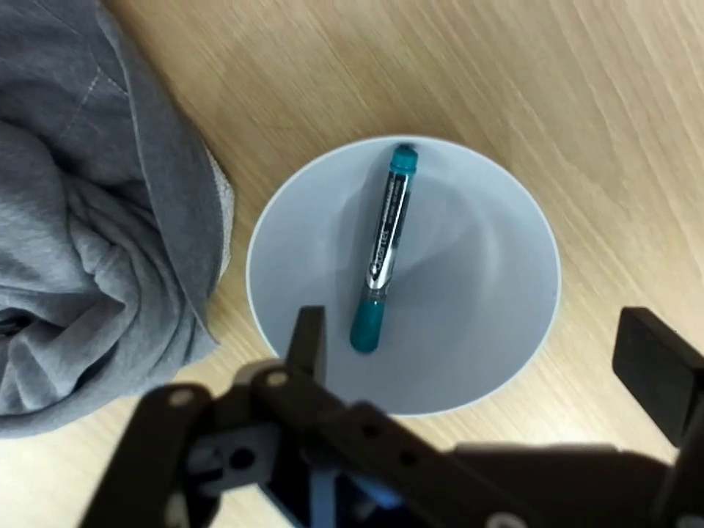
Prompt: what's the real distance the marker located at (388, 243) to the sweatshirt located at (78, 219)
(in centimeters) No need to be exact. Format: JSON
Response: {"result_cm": 17}

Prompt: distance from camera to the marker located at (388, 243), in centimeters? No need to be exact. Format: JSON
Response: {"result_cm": 32}

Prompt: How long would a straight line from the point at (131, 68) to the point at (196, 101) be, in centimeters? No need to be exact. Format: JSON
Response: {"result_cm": 5}

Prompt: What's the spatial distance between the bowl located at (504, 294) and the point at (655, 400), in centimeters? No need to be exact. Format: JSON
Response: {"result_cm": 20}

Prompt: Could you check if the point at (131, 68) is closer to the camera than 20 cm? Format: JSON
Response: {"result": false}

